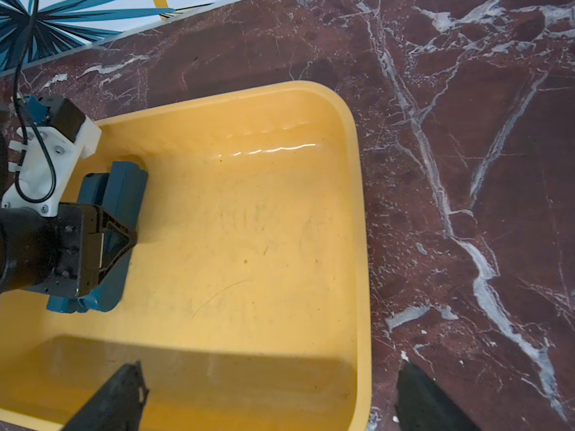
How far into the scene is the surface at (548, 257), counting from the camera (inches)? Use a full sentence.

Looking through the camera, the surface at (548, 257) is about 9.8 in away.

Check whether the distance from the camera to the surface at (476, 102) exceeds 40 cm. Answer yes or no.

No

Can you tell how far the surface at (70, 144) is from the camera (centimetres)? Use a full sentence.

Looking through the camera, the surface at (70, 144) is about 25.5 cm away.

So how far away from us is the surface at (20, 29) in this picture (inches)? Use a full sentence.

The surface at (20, 29) appears at a camera distance of 18.4 in.

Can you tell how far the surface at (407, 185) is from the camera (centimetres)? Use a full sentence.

The distance from the camera to the surface at (407, 185) is 28.6 cm.

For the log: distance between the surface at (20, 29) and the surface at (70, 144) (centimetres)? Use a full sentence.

The real-world distance between the surface at (20, 29) and the surface at (70, 144) is approximately 38.3 cm.

